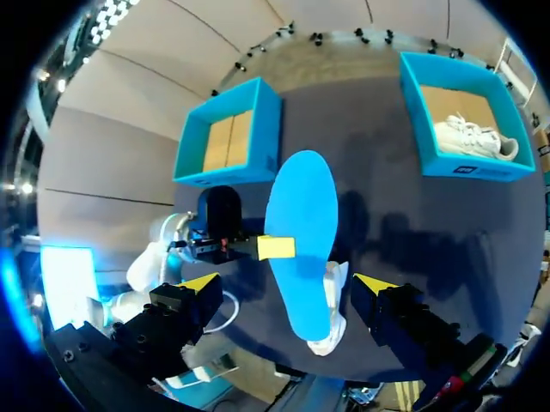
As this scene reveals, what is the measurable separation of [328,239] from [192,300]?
14.3cm

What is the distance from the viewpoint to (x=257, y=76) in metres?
1.672

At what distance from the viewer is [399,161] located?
1.262 feet

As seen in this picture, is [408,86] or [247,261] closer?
[408,86]

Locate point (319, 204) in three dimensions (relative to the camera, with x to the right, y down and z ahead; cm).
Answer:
(3.4, -0.7, 18.7)

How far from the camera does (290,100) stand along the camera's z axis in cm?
53.7

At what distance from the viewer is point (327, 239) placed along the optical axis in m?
0.181

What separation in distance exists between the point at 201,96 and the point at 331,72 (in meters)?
1.582

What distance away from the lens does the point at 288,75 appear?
4.865ft

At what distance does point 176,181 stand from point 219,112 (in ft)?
1.039

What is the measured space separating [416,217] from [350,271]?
217mm

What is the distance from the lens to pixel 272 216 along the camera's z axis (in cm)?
21.5

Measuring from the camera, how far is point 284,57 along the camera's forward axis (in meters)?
1.531

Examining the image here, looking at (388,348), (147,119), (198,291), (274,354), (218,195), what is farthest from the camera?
(147,119)

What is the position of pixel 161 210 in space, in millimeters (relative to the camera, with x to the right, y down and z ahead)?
(-1327, -7, 1575)

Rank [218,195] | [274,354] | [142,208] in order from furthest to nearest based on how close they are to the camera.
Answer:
[142,208] > [274,354] > [218,195]

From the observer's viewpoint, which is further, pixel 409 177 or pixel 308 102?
pixel 308 102

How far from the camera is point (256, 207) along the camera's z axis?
56.0cm

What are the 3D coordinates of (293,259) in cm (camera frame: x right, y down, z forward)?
(0.7, 5.4, 19.8)

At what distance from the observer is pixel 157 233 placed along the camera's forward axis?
159.2 cm

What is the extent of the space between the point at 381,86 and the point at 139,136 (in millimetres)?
1780

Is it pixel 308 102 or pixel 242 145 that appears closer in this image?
pixel 308 102

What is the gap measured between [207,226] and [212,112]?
584 mm
